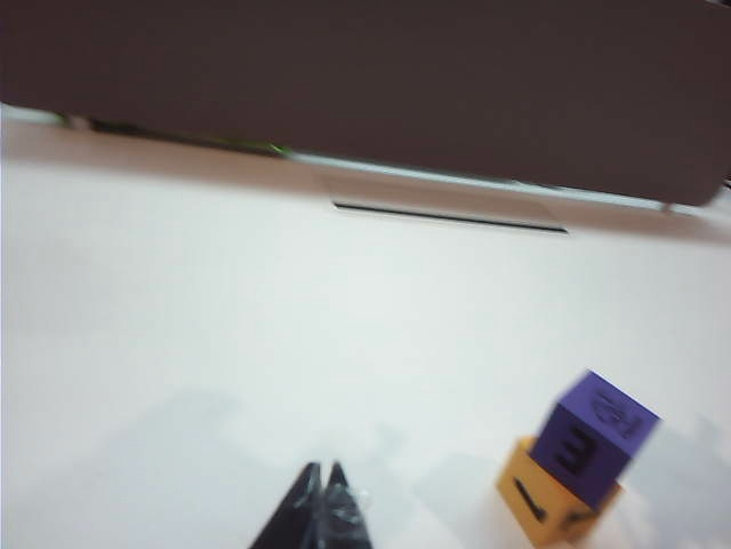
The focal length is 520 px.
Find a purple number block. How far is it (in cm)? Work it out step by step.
Position in the image: (597, 428)
Edge pixels: (560, 481), (621, 393)
Size in pixels = sqrt((621 - 560)**2 + (481 - 393)**2) = 107 px
True size ~ 6.9 cm
Distance from the camera = focal length * true size / size in pixels = 520 * 6.9 / 107 = 33.5 cm
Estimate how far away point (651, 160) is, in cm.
92.3
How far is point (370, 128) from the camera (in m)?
0.765
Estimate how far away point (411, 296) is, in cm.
56.5
